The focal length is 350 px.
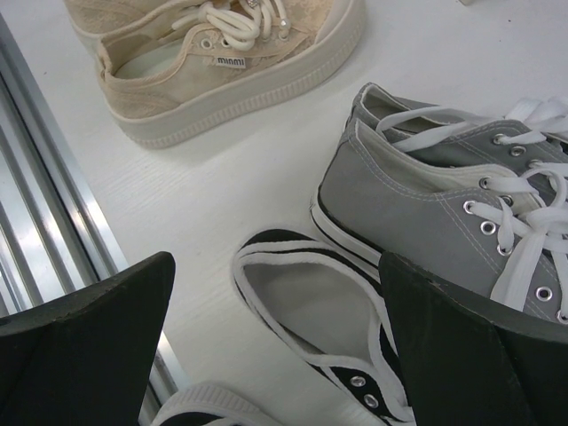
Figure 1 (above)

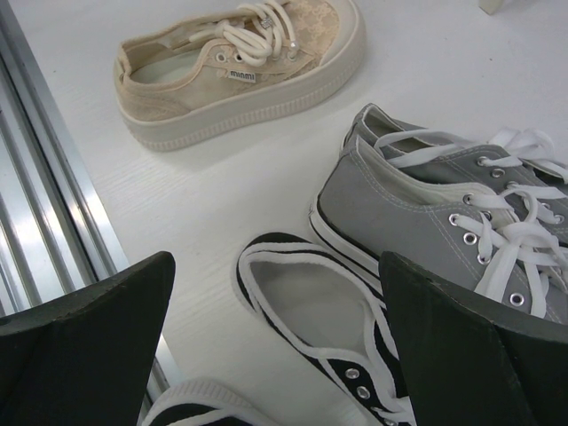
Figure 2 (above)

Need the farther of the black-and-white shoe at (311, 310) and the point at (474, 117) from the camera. The point at (474, 117).
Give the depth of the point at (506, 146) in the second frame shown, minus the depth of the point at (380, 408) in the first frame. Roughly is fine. 52 millimeters.
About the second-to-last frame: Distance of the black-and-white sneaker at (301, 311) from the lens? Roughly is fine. Around 276 millimeters.
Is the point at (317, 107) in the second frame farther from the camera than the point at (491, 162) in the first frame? Yes.
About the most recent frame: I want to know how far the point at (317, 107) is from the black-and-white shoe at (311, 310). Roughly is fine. Around 197 millimeters.
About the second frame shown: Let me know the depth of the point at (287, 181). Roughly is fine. Around 330 millimeters.
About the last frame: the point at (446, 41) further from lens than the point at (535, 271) Yes.
